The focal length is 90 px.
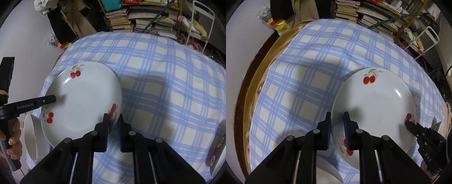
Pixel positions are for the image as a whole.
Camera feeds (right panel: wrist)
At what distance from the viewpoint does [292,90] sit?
5.93 inches

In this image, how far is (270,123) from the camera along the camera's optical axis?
13.4 centimetres

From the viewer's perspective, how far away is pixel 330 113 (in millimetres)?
114

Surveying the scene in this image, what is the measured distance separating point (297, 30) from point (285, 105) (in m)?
0.250

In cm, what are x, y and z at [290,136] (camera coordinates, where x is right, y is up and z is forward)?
(-4.5, -4.2, 6.6)

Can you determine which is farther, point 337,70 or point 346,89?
point 337,70

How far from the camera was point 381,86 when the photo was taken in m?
0.161

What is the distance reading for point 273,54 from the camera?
0.213 meters

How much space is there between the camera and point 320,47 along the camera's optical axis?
18.0 centimetres

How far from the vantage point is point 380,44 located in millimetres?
201

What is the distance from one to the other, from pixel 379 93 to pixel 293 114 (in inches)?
6.65

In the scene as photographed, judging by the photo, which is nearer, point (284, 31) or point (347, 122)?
point (347, 122)

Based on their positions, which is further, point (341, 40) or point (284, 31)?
point (284, 31)

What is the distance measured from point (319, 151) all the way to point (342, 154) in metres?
0.051

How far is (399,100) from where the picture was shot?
6.22 inches

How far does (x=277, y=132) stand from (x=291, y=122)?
0.045m

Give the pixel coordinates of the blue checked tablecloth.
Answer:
(313,68)

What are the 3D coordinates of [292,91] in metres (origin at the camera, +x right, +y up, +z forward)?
(-0.085, 0.002, 0.150)
